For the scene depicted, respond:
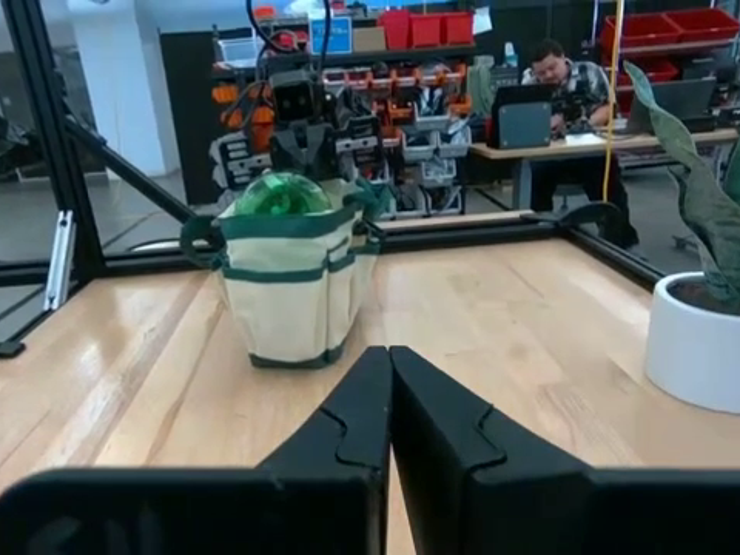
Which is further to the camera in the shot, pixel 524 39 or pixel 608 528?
pixel 524 39

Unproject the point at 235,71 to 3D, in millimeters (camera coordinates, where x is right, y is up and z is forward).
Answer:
(-704, 1070, 2543)

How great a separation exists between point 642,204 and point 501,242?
3.76m

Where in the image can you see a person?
(558, 70)

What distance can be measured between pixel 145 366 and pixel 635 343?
18.50 inches

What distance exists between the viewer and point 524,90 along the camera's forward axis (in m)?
2.19

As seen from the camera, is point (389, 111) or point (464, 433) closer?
point (464, 433)

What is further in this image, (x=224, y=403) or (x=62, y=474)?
(x=224, y=403)

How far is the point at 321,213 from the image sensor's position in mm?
411

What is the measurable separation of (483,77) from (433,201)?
0.63 metres

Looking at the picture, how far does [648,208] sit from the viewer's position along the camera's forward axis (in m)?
3.83

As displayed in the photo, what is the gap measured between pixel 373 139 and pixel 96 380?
0.39 m

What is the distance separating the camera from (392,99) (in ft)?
7.40

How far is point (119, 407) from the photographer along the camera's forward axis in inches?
16.29

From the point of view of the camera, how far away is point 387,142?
7.525ft

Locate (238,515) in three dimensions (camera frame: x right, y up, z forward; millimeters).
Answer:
(-9, -17, 34)

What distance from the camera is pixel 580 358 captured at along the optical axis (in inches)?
17.91

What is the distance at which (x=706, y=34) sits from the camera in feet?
14.60
